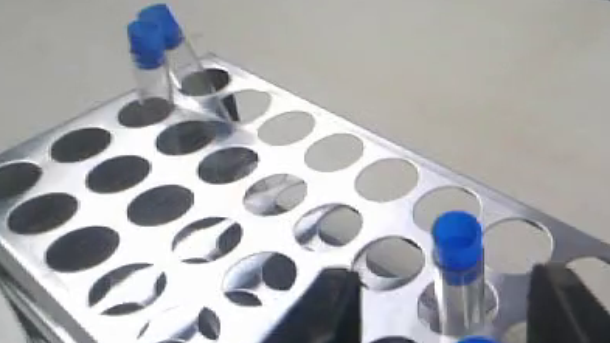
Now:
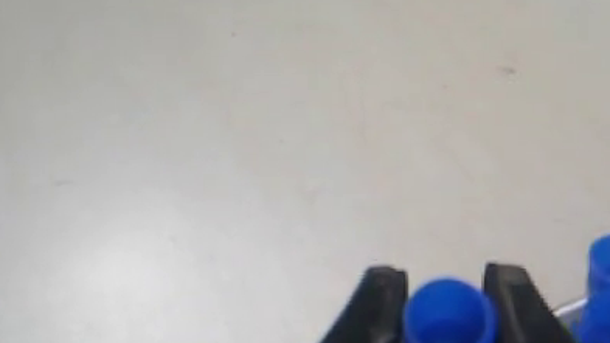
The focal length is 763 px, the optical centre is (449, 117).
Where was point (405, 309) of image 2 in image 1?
on the gripper
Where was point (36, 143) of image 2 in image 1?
out of view
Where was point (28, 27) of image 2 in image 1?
out of view
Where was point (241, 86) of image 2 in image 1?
out of view
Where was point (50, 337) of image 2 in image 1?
out of view
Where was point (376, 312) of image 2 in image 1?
on the gripper
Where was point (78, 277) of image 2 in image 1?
out of view
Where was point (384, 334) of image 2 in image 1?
on the gripper
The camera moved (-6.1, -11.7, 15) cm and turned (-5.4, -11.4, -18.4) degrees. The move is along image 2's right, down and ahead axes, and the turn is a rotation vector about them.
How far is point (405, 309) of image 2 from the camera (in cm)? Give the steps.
Same point in image 1: it moves with the camera, so can't triangulate
Estimated depth ≈ 10.0 cm
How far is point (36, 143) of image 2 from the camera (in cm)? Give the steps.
Same point in image 1: out of view, so can't triangulate
Estimated depth ≈ 32.6 cm
